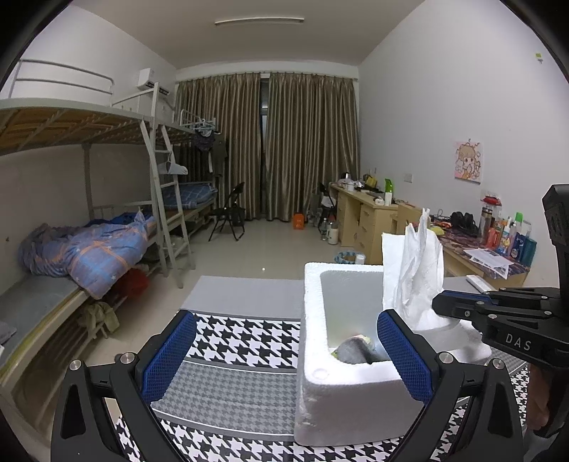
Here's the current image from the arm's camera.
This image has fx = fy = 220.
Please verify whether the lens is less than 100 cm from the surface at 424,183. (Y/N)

N

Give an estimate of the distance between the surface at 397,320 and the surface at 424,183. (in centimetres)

about 221.1 cm

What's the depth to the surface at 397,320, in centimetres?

about 9.3 cm

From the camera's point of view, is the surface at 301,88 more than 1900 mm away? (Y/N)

Y

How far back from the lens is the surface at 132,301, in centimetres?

about 147.4 cm

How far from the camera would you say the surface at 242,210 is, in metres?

about 3.319 m

